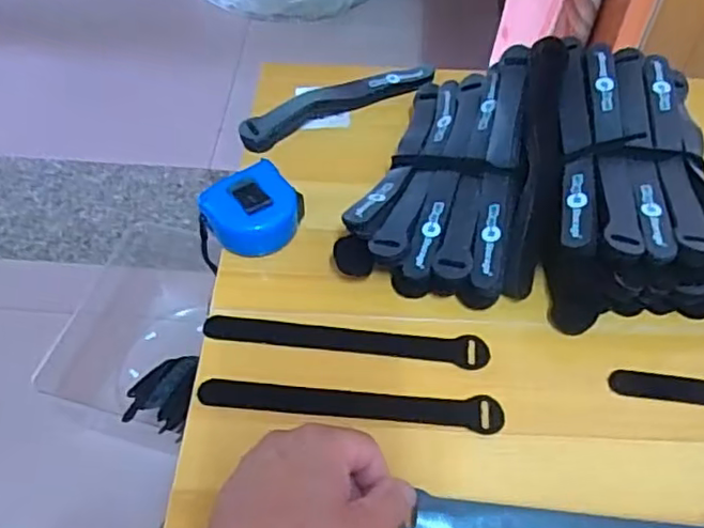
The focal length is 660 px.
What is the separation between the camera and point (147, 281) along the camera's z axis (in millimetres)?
1058

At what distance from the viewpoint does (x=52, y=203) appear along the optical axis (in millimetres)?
1200

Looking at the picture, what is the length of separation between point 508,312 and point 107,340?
0.724m

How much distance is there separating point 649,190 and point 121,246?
3.034 ft

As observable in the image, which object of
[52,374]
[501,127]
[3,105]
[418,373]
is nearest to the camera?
[418,373]

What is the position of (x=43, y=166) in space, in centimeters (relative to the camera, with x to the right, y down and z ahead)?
(-58.8, -18.7, 125.8)

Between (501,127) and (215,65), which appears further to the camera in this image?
(215,65)

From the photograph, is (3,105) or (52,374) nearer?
(52,374)

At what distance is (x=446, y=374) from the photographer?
1.479 feet

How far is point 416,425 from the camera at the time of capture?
1.376ft

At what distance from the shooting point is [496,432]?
0.424 m

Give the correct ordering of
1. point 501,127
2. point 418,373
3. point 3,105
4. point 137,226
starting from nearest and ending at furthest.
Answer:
point 418,373
point 501,127
point 137,226
point 3,105

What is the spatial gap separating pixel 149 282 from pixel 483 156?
0.705 meters

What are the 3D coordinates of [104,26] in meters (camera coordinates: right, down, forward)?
(-0.582, -0.559, 1.550)

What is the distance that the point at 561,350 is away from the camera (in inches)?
18.15

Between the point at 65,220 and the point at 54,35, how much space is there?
0.611 m

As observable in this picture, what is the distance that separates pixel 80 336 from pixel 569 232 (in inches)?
30.82

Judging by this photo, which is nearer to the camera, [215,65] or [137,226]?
[137,226]

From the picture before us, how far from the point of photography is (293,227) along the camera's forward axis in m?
0.523

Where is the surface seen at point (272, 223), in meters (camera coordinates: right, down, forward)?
(-0.061, -0.031, 0.506)

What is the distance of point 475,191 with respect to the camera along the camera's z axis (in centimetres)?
49.5

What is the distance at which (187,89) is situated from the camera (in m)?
1.476

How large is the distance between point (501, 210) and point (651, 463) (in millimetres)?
195
